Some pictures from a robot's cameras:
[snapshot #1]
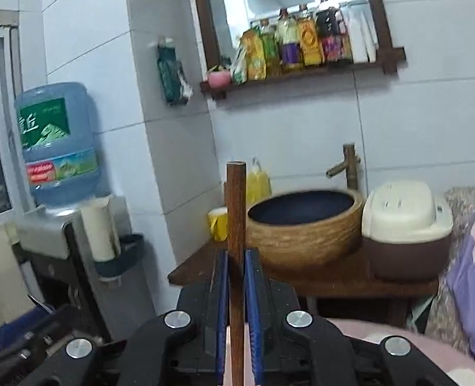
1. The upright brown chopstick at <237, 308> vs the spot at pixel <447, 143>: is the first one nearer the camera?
Yep
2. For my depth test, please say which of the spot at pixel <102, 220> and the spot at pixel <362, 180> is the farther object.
The spot at pixel <362, 180>
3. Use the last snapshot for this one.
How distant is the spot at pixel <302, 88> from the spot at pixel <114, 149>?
703 mm
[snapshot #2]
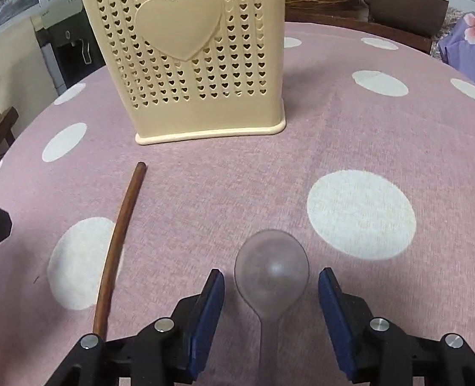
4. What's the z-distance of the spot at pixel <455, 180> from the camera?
150 mm
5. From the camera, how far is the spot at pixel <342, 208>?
149 mm
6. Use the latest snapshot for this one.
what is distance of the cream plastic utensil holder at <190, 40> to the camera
148 mm
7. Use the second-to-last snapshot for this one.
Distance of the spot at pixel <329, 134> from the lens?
1116 mm
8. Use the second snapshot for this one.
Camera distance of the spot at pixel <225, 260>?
138 mm
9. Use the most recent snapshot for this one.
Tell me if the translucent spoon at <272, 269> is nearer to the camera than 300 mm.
Yep
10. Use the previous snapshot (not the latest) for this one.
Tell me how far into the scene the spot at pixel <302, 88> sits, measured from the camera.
1107 mm
